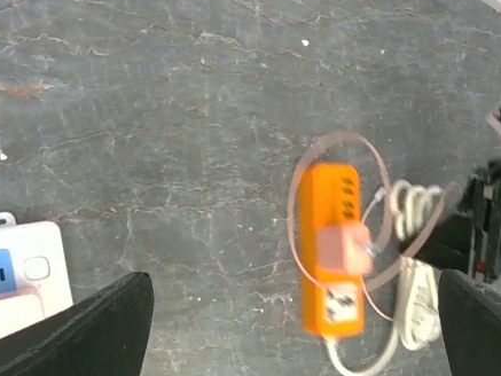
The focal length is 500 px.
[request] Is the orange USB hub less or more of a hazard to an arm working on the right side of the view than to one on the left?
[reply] more
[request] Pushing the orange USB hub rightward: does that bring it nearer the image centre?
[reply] no
